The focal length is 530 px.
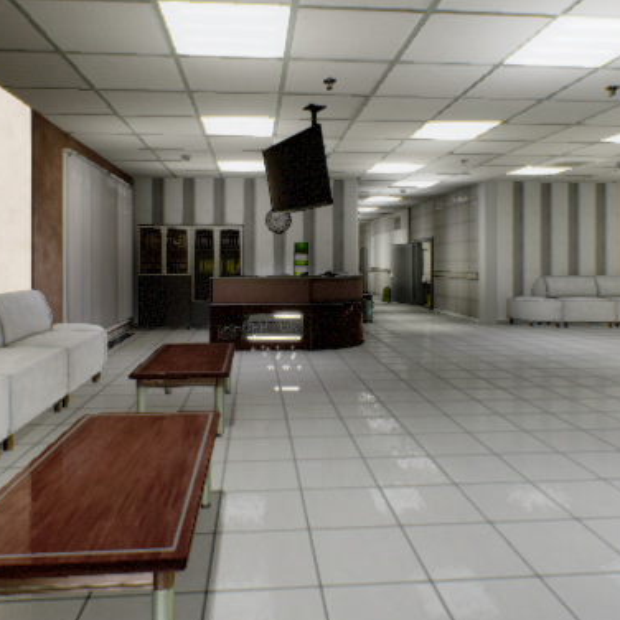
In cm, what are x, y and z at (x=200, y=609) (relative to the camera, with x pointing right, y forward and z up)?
(-46, 229, -122)

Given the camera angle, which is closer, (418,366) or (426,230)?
(418,366)

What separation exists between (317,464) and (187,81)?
155 inches

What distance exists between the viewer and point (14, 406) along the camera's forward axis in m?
3.98

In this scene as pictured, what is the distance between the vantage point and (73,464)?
7.85ft

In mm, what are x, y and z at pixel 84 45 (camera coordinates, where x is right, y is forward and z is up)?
(-1930, 4269, 2274)

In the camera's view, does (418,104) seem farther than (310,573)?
Yes

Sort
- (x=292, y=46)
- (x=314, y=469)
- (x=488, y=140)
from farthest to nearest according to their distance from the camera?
(x=488, y=140)
(x=292, y=46)
(x=314, y=469)

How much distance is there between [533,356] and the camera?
8.18 m

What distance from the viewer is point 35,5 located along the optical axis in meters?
3.57

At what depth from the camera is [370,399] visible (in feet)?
18.5

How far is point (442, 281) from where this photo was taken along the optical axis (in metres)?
15.0

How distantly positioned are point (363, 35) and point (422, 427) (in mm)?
3345

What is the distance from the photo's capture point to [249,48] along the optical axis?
14.4 feet

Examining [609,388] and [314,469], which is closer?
[314,469]

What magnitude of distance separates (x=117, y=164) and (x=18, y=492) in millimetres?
8692

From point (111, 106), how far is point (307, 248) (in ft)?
20.5

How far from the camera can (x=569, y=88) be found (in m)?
5.52

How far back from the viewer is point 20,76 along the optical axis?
5.00m

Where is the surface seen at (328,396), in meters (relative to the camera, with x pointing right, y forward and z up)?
(0.19, 5.75, -0.89)

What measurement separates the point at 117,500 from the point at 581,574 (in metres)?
2.10

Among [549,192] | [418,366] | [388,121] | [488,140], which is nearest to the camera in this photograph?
[388,121]

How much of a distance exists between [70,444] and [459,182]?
11.2m
